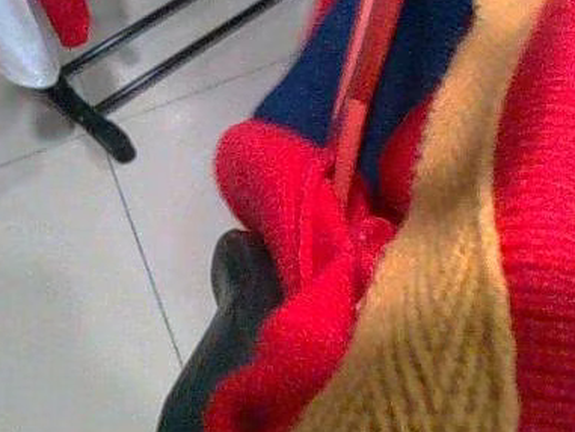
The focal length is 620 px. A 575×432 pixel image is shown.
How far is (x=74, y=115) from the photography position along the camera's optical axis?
1029mm

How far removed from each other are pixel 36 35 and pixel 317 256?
92.3cm

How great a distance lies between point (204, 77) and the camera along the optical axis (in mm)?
1110

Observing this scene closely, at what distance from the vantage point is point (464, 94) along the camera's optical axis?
2.60 inches

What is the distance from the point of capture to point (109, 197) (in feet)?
3.175

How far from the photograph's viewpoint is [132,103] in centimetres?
110.4

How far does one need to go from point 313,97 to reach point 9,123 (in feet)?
3.726

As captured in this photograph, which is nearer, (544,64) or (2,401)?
(544,64)

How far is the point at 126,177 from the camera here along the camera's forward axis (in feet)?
3.287

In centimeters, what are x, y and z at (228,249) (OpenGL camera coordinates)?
(-0.8, -0.4, -8.0)

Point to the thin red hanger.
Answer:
(378,32)

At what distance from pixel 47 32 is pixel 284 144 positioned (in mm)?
931

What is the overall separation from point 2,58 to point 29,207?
23.7 centimetres

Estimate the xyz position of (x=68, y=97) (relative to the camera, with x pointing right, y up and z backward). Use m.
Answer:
(-0.379, 0.205, -1.047)

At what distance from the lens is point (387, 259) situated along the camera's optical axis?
0.202ft

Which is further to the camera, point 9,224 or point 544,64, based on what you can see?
point 9,224

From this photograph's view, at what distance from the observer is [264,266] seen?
0.073 metres
